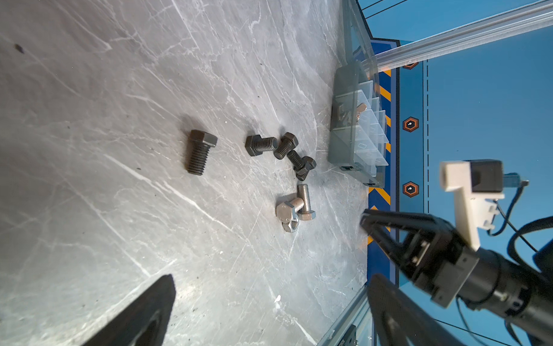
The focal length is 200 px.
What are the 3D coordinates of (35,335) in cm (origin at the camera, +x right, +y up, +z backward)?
(-12.9, -8.1, -10.7)

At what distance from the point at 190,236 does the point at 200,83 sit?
0.420 feet

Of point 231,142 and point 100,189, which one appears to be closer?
point 100,189

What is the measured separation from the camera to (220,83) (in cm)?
19.9

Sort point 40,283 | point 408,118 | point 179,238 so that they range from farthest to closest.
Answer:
point 408,118, point 179,238, point 40,283

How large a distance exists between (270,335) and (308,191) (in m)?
0.196

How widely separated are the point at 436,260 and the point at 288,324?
21.0 cm

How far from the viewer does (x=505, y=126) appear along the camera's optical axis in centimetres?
54.2

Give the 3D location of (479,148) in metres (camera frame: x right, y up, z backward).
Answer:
(0.557, 0.063, -0.568)

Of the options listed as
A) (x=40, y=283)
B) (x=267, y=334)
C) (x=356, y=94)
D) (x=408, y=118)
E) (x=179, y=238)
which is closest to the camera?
(x=40, y=283)

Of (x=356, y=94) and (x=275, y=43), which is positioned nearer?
(x=275, y=43)

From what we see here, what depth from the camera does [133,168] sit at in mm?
141

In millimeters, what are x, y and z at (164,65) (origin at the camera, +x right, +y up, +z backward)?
(-88, 79, -156)

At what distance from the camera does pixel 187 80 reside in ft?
0.565

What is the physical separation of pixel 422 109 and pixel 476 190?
1.756 ft

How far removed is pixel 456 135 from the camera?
598 millimetres

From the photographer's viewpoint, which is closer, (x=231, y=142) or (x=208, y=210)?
(x=208, y=210)

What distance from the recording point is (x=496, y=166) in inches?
8.44

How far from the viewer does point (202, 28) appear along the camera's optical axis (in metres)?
0.183

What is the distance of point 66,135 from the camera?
0.115m

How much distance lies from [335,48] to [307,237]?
36.7cm

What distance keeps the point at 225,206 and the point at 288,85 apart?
0.186 metres

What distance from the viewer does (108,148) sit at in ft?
0.426
